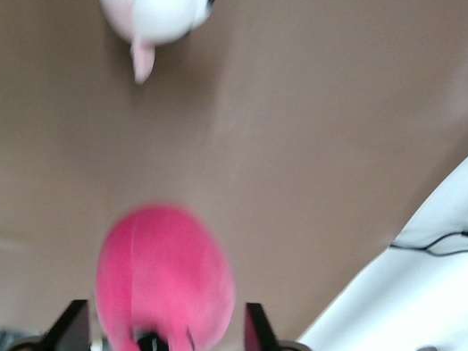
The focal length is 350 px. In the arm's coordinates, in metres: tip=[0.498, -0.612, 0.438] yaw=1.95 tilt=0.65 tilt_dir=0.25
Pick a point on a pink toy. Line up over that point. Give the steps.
Pink toy: pixel (166, 291)
Spot straight below the gripper: (208, 37)
Offset right in the image ≈ -0.014 m
Offset up in the image ≈ -0.074 m
Image right, in the arm's axes = (cos(yaw), sin(yaw)) = (cos(1.95), sin(1.95)) = (-0.370, 0.929)
Image up, in the arm's axes = (-sin(yaw), cos(yaw)) = (-0.929, -0.370)
Move = offset right · image right + offset up · image up = -0.014 · (-0.370, 0.929) + (-0.074) · (-0.929, -0.370) = (0.074, 0.014) m
Target = tip + move = (0.498, -0.612) + (0.074, 0.014) = (0.572, -0.598) m
Distance to move = √(0.074² + 0.014²) = 0.075 m
Lined up before moving (within 0.02 m)? 0.075 ≥ 0.02, so no
